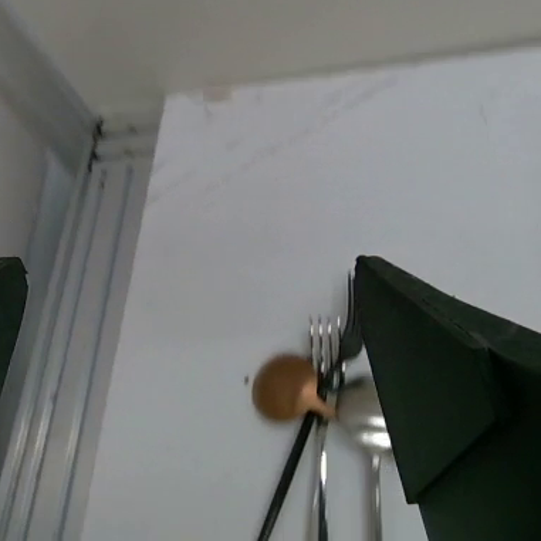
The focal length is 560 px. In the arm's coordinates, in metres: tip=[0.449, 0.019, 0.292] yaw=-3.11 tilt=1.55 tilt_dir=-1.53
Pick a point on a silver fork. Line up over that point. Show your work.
Silver fork: at (324, 331)
Going straight down, the gripper lands at: (322, 476)
Offset right in the image ≈ 0.014 m
Offset up in the image ≈ 0.094 m
Image right, in the arm's axes = (cos(yaw), sin(yaw)) = (cos(-3.11), sin(-3.11)) = (-1.000, -0.032)
Image up, in the arm's axes = (-sin(yaw), cos(yaw)) = (0.032, -1.000)
Move = offset right * image right + offset up * image up = 0.014 * (-1.000, -0.032) + 0.094 * (0.032, -1.000) = (-0.011, -0.094) m
Target = tip + move = (0.449, 0.019) + (-0.011, -0.094) = (0.438, -0.075) m
Distance to move = sqrt((-0.011)^2 + (-0.094)^2) = 0.095 m
Lined up already (within 0.02 m)? 0.095 >= 0.02, so no
